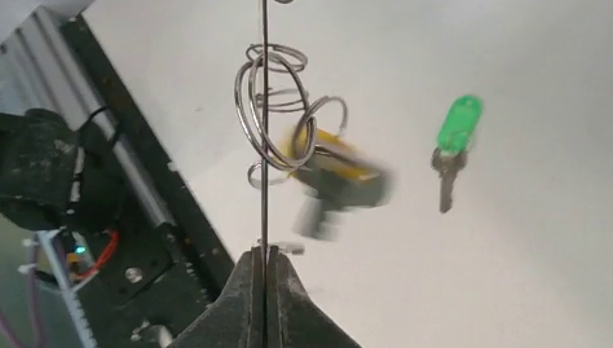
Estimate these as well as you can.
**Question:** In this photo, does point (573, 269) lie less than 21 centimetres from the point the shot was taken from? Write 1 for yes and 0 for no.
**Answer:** 0

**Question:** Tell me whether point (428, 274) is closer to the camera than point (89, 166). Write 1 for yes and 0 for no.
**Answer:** 1

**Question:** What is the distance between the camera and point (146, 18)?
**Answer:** I'd estimate 61.1 centimetres.

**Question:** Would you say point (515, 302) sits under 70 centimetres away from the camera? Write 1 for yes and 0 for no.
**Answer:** 1

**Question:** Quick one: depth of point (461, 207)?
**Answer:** Roughly 42.2 centimetres from the viewpoint.

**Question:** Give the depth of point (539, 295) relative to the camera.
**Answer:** It's about 38.4 centimetres away.

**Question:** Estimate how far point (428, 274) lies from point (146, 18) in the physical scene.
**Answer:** That's roughly 41.1 centimetres.

